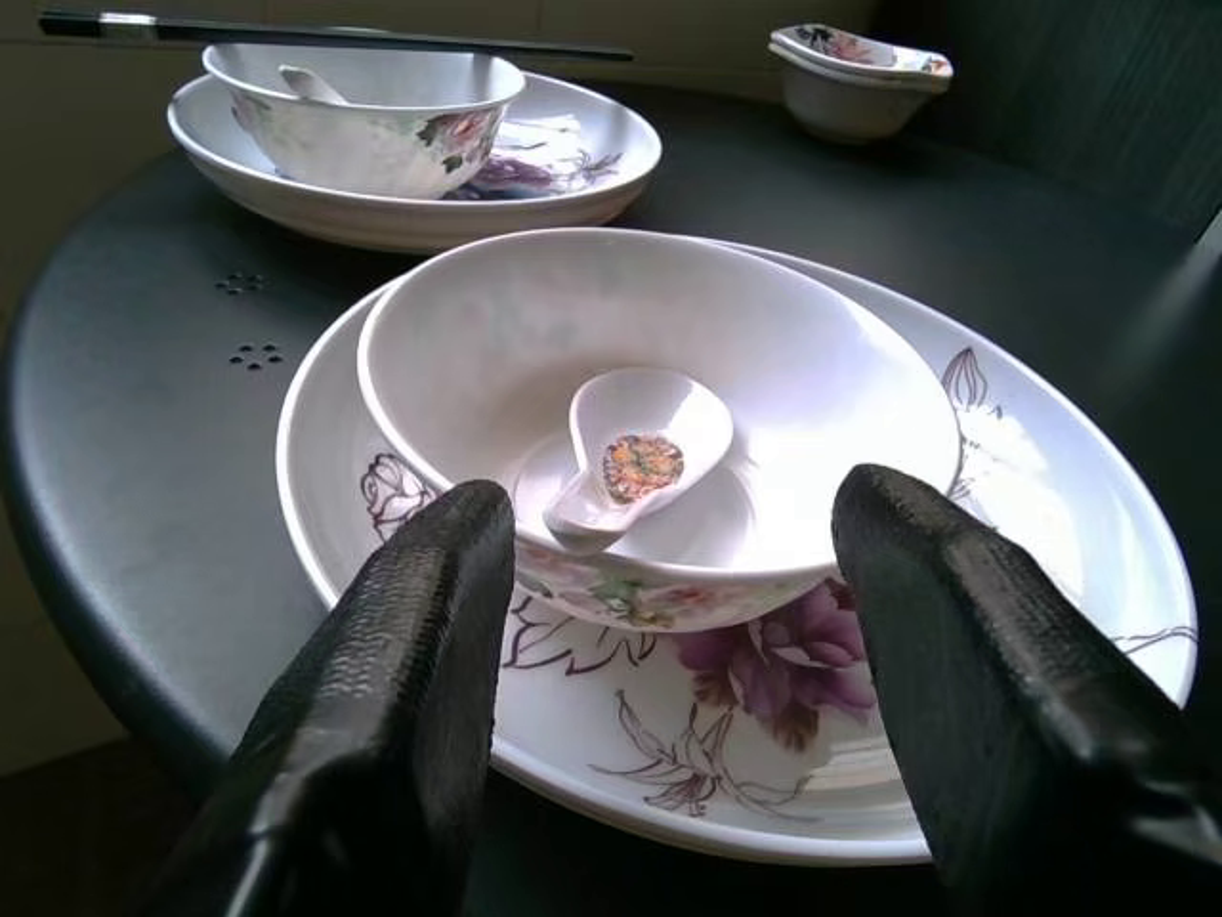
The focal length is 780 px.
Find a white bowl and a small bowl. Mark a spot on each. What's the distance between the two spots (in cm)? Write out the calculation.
White bowl: at (842, 106), depth ≈ 53.1 cm
Small bowl: at (413, 134), depth ≈ 29.7 cm
Difference in the image plane ≈ 26.2 cm
Depth difference = 53.1 - 29.7 = 23.4 cm
Distance = √(difference in the image plane² + depth difference²) = √(26.2² + 23.4²) = 35.1 cm
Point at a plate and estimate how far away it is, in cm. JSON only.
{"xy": [621, 725], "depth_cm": 15.3}
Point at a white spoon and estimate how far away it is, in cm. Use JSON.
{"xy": [621, 402], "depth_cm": 21.9}
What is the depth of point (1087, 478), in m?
0.21
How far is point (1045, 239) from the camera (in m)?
0.47
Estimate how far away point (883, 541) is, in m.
0.09
